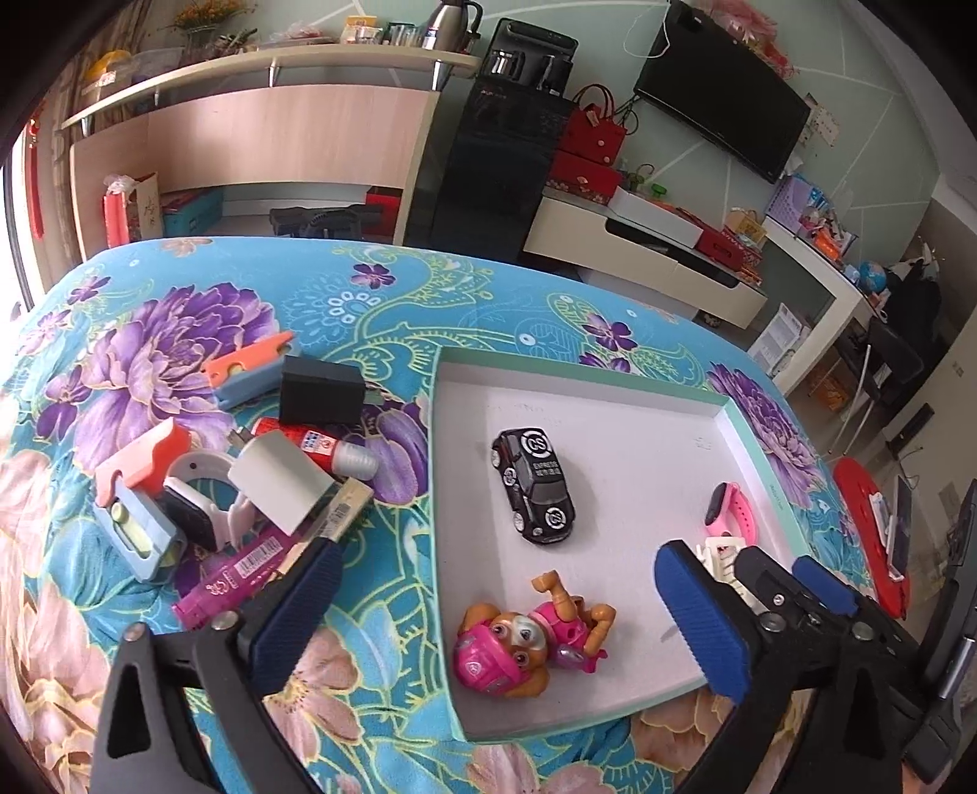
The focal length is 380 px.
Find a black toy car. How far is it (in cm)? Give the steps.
Position in the image: (533, 485)
Edge pixels: (513, 429), (555, 544)
Size in the image = sqrt((555 - 513)**2 + (544 - 429)**2) = 122 px
Actual size ~ 7.0 cm
Distance = focal length * actual size / size in the image = 380 * 7.0 / 122 = 21.8 cm
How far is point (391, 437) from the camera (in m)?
0.229
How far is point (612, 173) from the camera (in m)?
1.175
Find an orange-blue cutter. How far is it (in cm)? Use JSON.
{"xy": [245, 366], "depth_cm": 20.1}
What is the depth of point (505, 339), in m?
0.319
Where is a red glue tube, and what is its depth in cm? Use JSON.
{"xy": [319, 447], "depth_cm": 18.9}
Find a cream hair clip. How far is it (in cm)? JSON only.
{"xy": [717, 551], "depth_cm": 20.2}
